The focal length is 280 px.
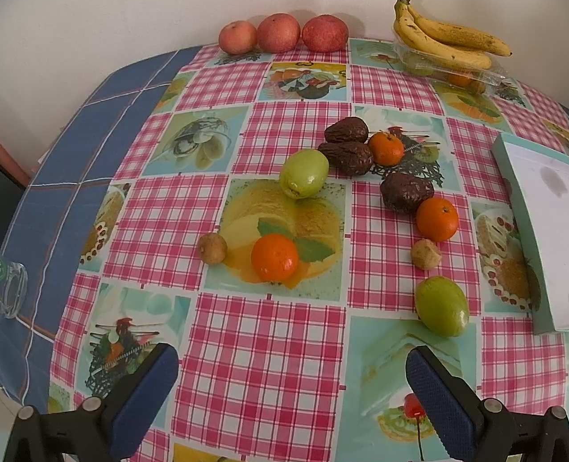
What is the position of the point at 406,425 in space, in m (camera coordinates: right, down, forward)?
(0.089, 0.138, 0.147)

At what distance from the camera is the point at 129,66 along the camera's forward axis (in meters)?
0.510

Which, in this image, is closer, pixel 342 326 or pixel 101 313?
pixel 342 326

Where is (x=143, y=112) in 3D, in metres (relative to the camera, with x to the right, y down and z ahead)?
(-0.225, -0.198, 0.373)

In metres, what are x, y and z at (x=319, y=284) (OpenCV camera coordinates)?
(0.028, 0.042, 0.213)

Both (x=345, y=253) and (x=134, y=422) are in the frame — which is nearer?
(x=134, y=422)

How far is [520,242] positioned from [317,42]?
1.331ft

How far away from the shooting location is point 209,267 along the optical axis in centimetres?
23.0

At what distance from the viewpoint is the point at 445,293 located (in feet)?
0.550

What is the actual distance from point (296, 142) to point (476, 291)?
234 mm

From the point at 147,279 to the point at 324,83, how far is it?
32.5 centimetres

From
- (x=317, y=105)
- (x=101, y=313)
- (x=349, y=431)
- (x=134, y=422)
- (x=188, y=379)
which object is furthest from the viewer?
(x=317, y=105)

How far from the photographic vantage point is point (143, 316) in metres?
0.215

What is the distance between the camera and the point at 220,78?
0.375 m

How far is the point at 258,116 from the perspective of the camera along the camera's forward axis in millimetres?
319

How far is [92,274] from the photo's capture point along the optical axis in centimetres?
24.2

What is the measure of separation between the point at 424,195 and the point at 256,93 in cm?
25.4

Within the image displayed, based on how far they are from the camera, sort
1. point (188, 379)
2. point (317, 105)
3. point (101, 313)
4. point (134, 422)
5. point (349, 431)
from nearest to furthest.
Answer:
point (134, 422) < point (349, 431) < point (188, 379) < point (101, 313) < point (317, 105)

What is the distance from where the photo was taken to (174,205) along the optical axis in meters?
0.269

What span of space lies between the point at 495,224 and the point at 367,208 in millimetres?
141

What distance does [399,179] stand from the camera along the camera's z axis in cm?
21.7

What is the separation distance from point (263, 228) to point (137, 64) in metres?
0.589

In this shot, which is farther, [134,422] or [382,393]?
[382,393]
